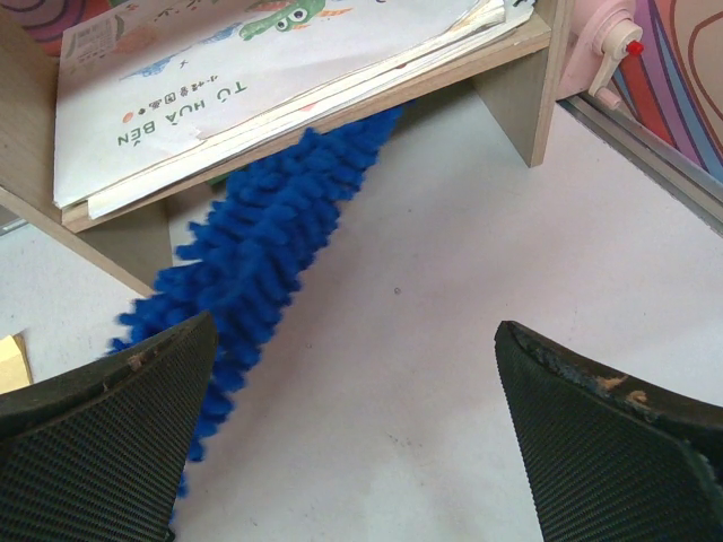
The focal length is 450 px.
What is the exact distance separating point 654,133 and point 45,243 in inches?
23.32

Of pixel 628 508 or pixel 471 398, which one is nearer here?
pixel 628 508

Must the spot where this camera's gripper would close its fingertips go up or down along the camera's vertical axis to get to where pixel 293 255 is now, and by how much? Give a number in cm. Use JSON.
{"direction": "up", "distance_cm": 2.8}

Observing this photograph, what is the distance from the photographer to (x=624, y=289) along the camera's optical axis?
0.995 ft

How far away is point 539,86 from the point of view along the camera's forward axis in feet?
0.969

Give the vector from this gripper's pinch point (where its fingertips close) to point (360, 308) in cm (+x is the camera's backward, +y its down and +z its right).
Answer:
(-18.7, 0.7, 0.2)

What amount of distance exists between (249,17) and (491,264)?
238 mm

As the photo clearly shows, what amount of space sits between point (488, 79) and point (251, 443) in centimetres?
34.0

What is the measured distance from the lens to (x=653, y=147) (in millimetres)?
373

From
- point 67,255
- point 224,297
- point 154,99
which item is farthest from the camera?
point 67,255

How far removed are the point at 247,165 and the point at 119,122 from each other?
0.277 feet

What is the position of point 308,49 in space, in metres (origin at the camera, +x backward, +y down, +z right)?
(-0.264, -0.134, -0.030)

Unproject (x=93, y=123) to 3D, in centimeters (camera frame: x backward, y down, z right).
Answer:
(-28.0, -9.6, -16.9)

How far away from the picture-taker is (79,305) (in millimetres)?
394

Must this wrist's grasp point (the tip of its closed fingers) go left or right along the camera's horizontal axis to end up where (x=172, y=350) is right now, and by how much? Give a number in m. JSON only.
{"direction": "left", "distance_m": 0.047}

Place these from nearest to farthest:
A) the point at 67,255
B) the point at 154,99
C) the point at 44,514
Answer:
the point at 44,514 < the point at 154,99 < the point at 67,255

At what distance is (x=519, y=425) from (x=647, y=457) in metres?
0.059

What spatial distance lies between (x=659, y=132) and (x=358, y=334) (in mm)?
333

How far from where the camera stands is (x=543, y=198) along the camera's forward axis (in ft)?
1.139

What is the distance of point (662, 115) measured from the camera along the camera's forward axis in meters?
0.392

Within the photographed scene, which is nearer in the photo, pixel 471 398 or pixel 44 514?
pixel 44 514

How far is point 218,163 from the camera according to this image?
0.262 metres

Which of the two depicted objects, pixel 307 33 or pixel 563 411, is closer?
pixel 563 411

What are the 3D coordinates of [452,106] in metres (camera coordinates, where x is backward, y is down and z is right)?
(-0.409, -0.155, 0.084)

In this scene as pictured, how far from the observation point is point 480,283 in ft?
1.070

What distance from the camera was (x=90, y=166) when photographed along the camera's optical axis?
263 millimetres

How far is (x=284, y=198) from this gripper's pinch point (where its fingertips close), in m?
0.122
